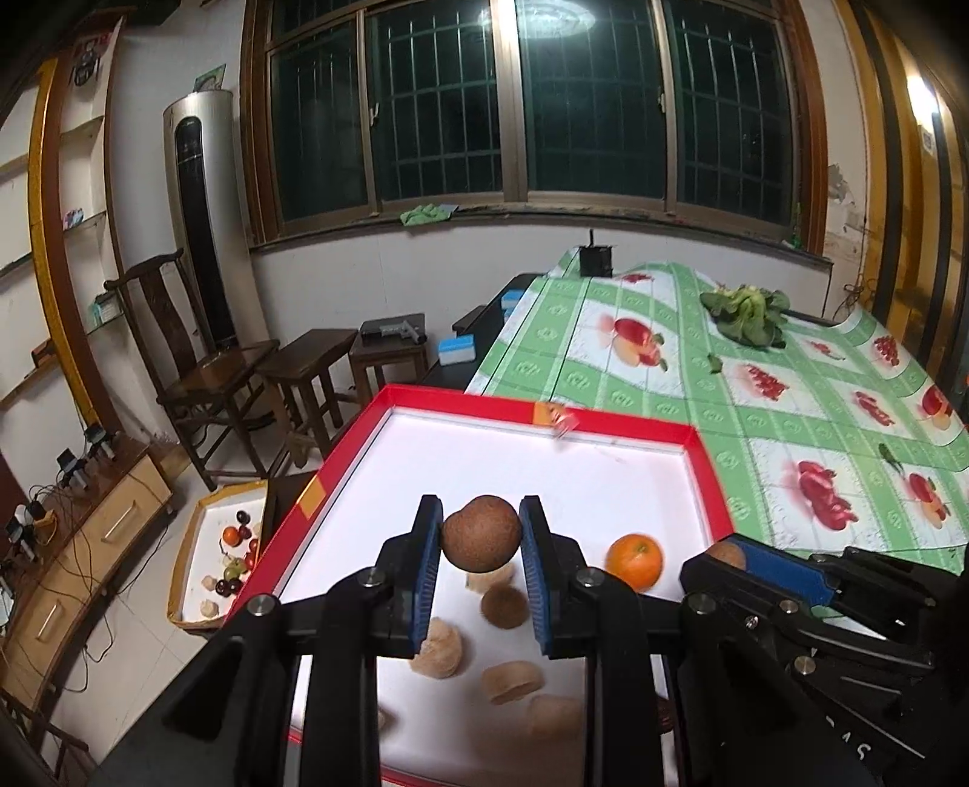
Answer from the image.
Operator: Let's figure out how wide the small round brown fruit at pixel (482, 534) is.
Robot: Best guess: 2.5 cm.
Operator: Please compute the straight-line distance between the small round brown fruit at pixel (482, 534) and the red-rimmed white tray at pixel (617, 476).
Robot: Around 18.5 cm, point to point.
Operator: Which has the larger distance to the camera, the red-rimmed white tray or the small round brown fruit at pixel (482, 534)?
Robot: That would be the red-rimmed white tray.
